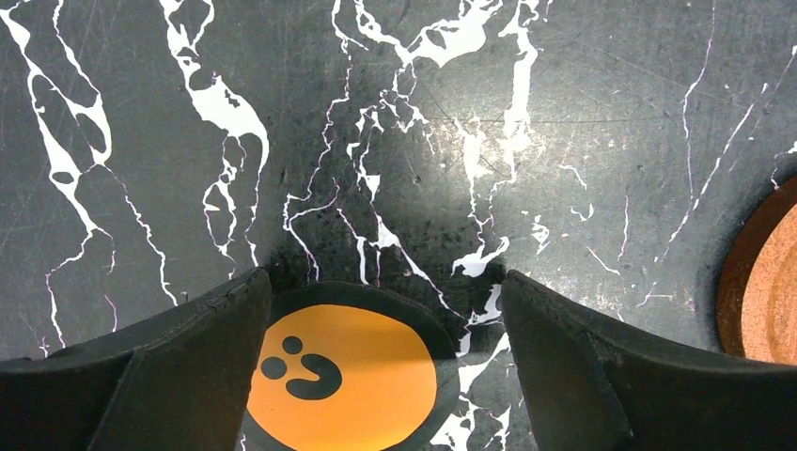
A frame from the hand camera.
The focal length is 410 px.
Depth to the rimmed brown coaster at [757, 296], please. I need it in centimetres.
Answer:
14.2 cm
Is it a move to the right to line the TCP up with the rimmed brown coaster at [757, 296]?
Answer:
yep
